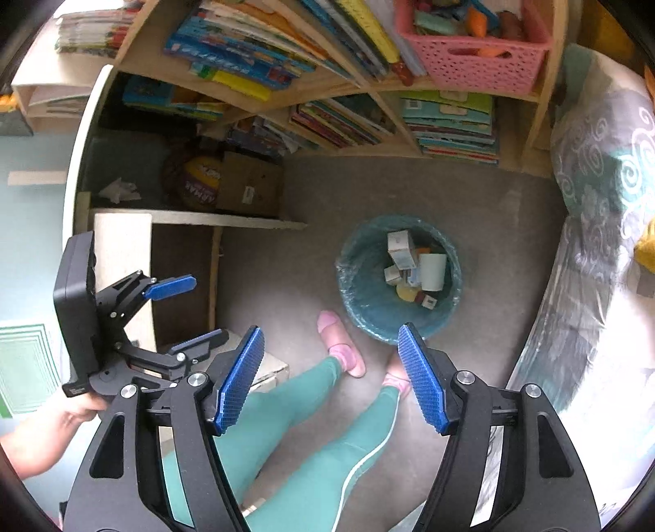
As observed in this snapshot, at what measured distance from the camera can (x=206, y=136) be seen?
68.2cm

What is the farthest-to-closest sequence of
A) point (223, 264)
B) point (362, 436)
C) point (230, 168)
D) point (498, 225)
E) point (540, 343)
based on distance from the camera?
point (223, 264)
point (230, 168)
point (498, 225)
point (362, 436)
point (540, 343)

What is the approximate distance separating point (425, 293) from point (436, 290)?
48 mm

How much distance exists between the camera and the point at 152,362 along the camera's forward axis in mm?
123

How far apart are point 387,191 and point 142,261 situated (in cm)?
65.1

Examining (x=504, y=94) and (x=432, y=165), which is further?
(x=432, y=165)

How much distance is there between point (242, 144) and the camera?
77.2 centimetres

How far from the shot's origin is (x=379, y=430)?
43.3 centimetres

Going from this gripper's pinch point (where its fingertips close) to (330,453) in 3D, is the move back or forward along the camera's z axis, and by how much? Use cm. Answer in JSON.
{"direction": "forward", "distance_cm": 22.0}

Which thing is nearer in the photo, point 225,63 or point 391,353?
point 225,63

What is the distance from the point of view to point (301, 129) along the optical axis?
62.8 centimetres

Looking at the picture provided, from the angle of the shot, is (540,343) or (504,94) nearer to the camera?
(504,94)

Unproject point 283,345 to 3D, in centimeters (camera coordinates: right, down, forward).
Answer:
(-19.2, 31.9, 95.1)

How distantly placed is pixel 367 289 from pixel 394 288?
4.61 inches

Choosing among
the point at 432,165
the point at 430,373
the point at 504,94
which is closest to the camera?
the point at 430,373

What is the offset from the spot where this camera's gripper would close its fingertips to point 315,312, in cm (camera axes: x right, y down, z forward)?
(-5.9, 12.8, 72.9)

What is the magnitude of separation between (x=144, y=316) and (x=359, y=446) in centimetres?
49.0

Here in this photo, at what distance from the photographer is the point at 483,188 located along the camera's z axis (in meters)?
0.545

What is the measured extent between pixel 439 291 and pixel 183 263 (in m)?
0.986

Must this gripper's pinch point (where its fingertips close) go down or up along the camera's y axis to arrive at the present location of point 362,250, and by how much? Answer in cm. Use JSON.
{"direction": "up", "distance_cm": 6.7}

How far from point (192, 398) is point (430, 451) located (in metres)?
0.859

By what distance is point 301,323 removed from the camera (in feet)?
2.941

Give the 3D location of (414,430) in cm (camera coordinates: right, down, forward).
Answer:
(25.9, 52.1, 63.6)

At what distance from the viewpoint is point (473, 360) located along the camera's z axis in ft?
1.823

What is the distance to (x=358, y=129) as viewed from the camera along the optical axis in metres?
0.649

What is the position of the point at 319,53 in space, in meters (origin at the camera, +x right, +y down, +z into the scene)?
(-0.019, -0.307, 0.266)

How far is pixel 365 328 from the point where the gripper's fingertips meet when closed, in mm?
340
